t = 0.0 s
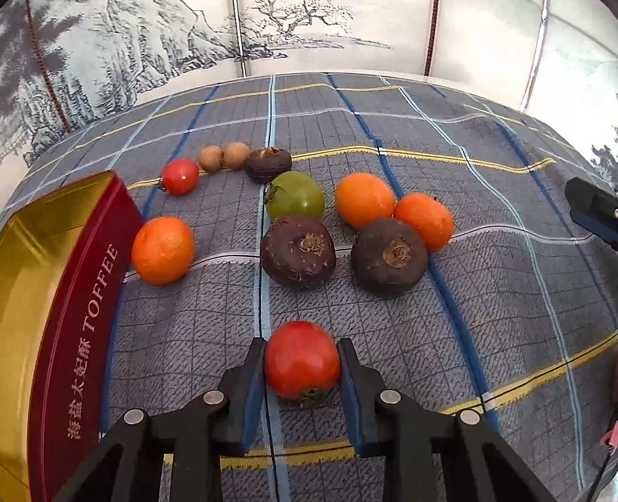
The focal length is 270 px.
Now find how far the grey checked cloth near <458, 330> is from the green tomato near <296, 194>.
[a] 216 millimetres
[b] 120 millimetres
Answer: [b] 120 millimetres
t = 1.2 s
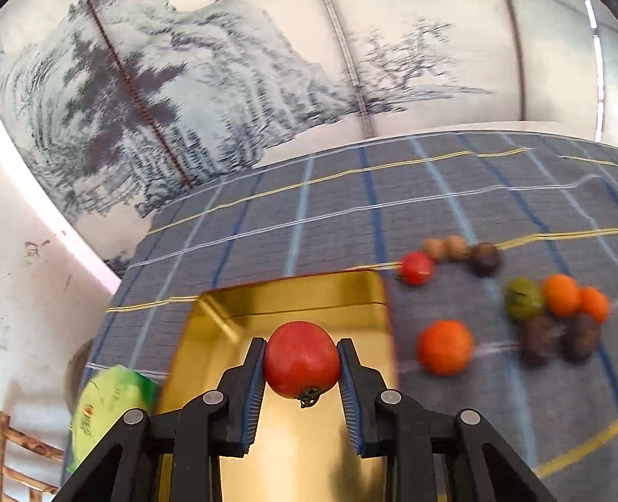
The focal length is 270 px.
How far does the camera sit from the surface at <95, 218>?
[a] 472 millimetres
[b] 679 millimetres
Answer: [b] 679 millimetres
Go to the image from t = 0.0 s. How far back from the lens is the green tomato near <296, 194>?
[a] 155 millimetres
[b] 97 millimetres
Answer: [a] 155 millimetres
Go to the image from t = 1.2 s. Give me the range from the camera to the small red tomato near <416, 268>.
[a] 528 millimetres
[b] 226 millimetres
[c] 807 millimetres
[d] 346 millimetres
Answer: [b] 226 millimetres
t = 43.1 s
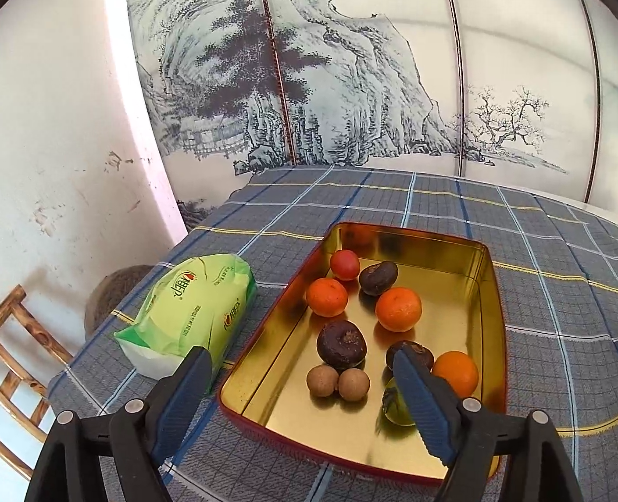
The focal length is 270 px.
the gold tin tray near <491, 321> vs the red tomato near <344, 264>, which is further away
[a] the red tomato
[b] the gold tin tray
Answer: [a] the red tomato
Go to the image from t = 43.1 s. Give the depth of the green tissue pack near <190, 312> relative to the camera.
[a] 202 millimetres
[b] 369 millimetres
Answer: [a] 202 millimetres
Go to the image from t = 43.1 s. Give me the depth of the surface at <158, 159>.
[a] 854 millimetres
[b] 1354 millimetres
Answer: [a] 854 millimetres
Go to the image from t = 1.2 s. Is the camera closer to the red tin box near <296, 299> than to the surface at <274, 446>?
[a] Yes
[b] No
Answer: [b] No
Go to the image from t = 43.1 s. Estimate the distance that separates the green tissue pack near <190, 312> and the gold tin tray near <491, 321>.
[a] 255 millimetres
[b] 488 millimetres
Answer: [a] 255 millimetres
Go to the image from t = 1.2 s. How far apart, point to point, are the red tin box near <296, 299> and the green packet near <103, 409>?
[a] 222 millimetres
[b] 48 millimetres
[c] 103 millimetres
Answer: [a] 222 millimetres
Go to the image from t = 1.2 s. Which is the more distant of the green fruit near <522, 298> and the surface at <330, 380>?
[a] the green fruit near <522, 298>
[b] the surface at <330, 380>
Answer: [a] the green fruit near <522, 298>
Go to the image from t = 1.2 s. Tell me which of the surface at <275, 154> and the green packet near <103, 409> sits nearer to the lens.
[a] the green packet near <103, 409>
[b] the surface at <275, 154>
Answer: [a] the green packet near <103, 409>
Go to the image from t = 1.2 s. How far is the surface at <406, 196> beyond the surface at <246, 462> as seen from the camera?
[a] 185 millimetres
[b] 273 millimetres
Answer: [a] 185 millimetres
